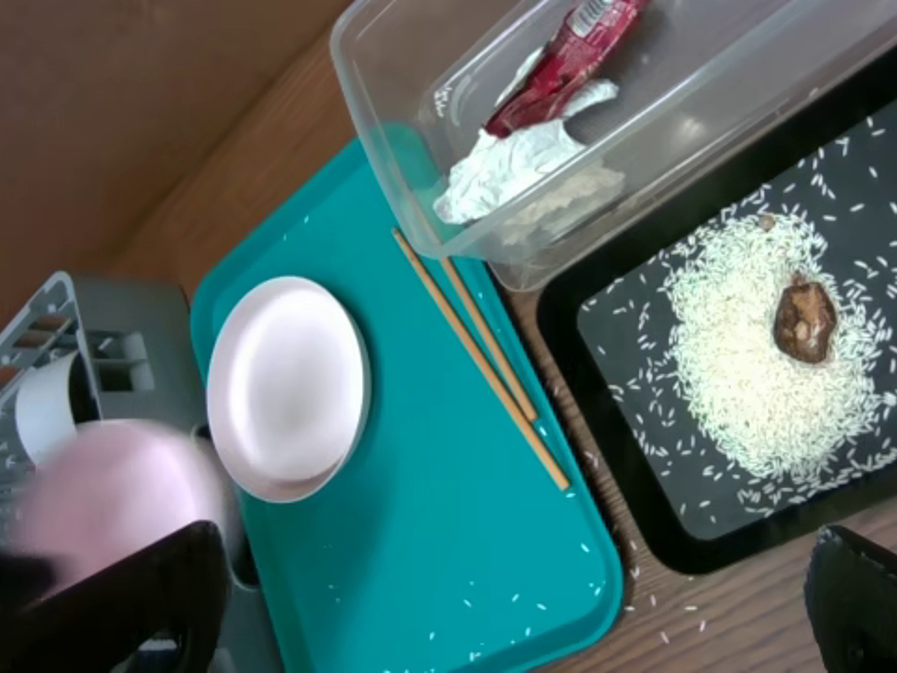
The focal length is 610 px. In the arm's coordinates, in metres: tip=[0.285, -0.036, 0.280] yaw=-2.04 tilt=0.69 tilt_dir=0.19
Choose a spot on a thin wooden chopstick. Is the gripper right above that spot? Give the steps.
Thin wooden chopstick: pixel (516, 417)
Going straight down, the gripper lands at: (740, 438)
Error right in the image ≈ -0.143 m
Error up in the image ≈ 0.009 m
Image right, in the arm's axes = (cos(yaw), sin(yaw)) = (cos(-2.04), sin(-2.04)) = (-0.452, -0.892)
Image up, in the arm's axes = (-sin(yaw), cos(yaw)) = (0.892, -0.452)
Move = error right · image right + error up · image up = -0.143 · (-0.452, -0.892) + 0.009 · (0.892, -0.452) = (0.073, 0.123) m
Target = tip + move = (0.285, -0.036) + (0.073, 0.123) = (0.358, 0.087) m
Distance to move = √(0.073² + 0.123²) = 0.143 m
Lined up (within 0.02 m)? 0.143 ≥ 0.02, so no
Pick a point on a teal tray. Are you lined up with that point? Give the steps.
Teal tray: pixel (438, 567)
Going straight down, the gripper lands at: (740, 438)
Error right in the image ≈ -0.209 m
Error up in the image ≈ -0.099 m
Image right, in the arm's axes = (cos(yaw), sin(yaw)) = (cos(-2.04), sin(-2.04)) = (-0.452, -0.892)
Image up, in the arm's axes = (-sin(yaw), cos(yaw)) = (0.892, -0.452)
Move = error right · image right + error up · image up = -0.209 · (-0.452, -0.892) + (-0.099) · (0.892, -0.452) = (0.006, 0.231) m
Target = tip + move = (0.285, -0.036) + (0.006, 0.231) = (0.291, 0.195) m
Distance to move = √(0.006² + 0.231²) = 0.231 m
Lined up (within 0.02 m)? 0.231 ≥ 0.02, so no
